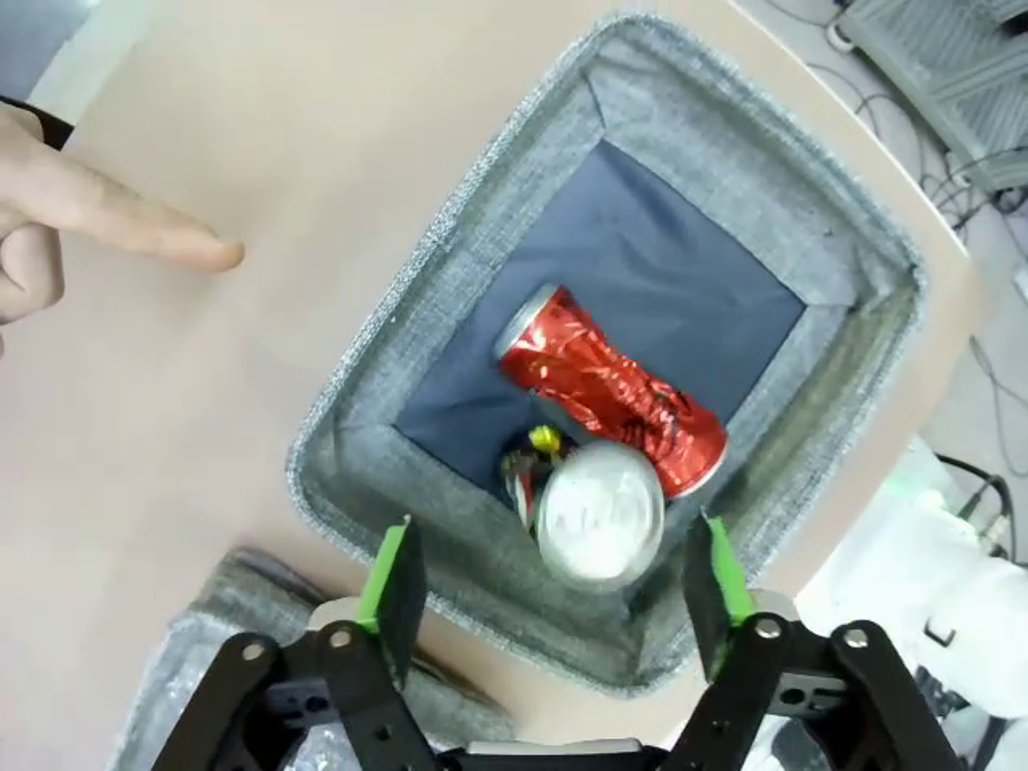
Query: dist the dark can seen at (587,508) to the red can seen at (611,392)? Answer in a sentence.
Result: The straight-line distance between the dark can seen at (587,508) and the red can seen at (611,392) is 97 millimeters.
